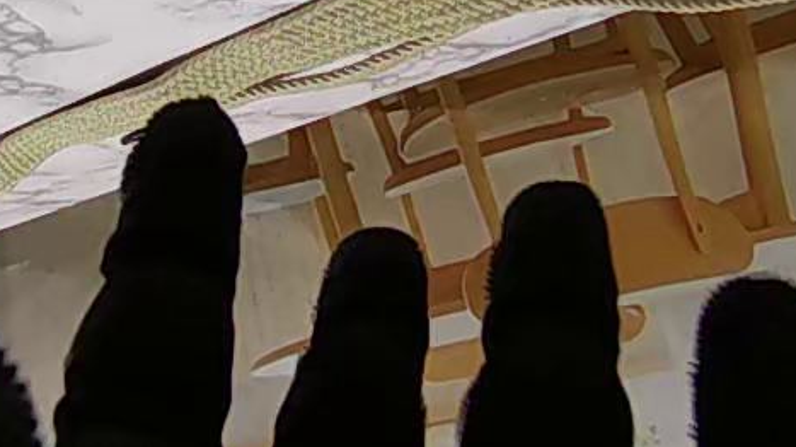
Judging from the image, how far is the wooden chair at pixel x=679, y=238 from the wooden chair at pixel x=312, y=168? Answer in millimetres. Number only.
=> 245
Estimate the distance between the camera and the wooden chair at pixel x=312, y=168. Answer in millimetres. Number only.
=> 660
